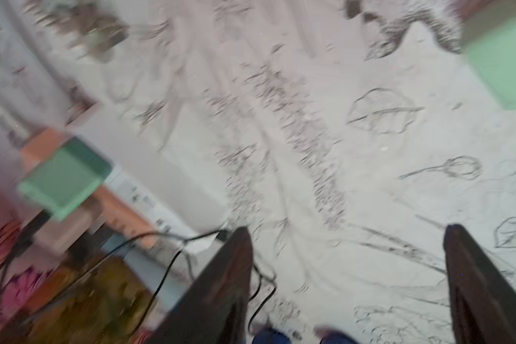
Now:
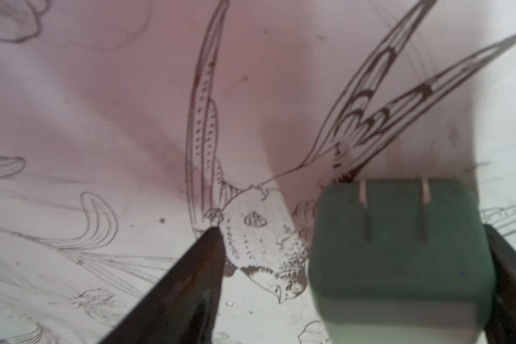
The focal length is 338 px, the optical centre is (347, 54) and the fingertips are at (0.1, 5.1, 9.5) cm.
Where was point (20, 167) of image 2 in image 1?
out of view
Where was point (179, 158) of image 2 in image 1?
out of view
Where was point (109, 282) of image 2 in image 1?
out of view
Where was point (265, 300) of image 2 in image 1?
[357, 53]
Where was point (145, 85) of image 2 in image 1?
out of view
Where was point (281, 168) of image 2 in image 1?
out of view
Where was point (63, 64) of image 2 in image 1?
out of view
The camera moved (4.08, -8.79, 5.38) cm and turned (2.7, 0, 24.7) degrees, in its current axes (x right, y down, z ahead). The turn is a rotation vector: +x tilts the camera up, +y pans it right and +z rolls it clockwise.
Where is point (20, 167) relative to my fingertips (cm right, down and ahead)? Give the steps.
Same point in image 1: out of view, so can't triangulate
Depth by eye: about 10.3 cm
Right of the camera: about -10.0 cm
Down from the camera: about 3.2 cm
From the fingertips = (right, down, depth) - fingertips = (-10.0, 3.2, 10.3) - (0.1, 5.1, 9.5) = (-10.1, -1.9, 0.8) cm
Between the fingers? no
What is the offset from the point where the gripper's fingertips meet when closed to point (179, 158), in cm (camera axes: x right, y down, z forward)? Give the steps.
Same point in image 1: out of view, so can't triangulate
Depth by eye: about 9.5 cm
Right of the camera: about -4.7 cm
Down from the camera: about 2.7 cm
From the fingertips = (right, down, depth) - fingertips = (-4.7, 2.7, 9.5) - (0.1, 5.1, 9.5) = (-4.8, -2.4, 0.0) cm
Between the fingers? no
